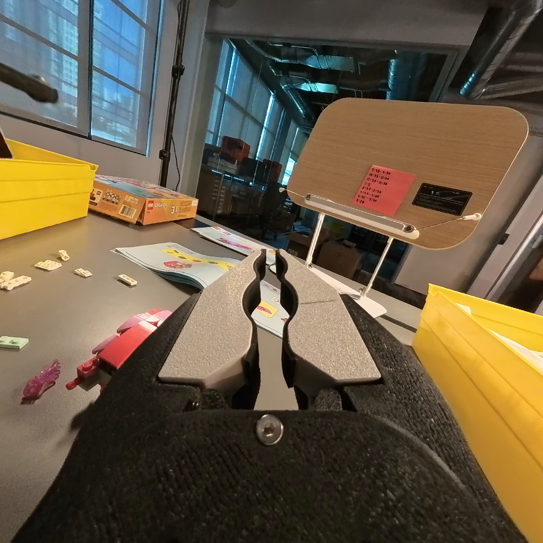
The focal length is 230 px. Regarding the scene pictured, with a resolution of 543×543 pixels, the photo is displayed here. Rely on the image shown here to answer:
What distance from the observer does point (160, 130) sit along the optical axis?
319.7cm

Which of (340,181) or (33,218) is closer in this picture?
(33,218)

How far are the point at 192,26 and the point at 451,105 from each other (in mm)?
3841

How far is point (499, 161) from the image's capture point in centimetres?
33.5

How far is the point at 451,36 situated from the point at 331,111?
2.655m

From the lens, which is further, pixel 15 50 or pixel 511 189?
pixel 511 189

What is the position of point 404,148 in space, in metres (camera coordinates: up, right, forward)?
(0.215, 0.232, 0.398)

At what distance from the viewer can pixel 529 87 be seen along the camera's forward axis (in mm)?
2384

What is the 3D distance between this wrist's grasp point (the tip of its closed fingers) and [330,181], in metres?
0.363

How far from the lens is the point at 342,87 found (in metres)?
3.752

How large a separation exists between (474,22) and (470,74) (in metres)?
0.667

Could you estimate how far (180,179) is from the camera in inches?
133.06

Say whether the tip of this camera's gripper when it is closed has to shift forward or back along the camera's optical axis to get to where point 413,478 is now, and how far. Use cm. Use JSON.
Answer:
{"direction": "back", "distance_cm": 11.0}

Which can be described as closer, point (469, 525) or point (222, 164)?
point (469, 525)

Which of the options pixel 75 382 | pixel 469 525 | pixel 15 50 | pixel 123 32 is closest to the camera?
pixel 469 525

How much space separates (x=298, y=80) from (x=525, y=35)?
2.865 metres

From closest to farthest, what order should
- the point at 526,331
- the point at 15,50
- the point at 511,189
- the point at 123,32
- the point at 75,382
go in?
the point at 75,382 < the point at 526,331 < the point at 15,50 < the point at 123,32 < the point at 511,189

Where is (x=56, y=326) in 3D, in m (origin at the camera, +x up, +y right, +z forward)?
(-0.047, -0.185, 0.195)

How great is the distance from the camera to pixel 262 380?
20.8cm

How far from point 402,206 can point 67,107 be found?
11.195 feet

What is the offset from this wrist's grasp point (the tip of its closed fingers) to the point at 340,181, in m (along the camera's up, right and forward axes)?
(0.162, 0.135, 0.290)

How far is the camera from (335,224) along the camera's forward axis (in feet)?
14.760

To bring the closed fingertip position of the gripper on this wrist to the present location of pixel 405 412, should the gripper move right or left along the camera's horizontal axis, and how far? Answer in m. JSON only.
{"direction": "right", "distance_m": 0.033}

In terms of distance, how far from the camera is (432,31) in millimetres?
2000

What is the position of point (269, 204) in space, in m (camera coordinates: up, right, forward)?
(1.236, -0.045, 4.229)

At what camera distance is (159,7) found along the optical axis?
8.806 ft
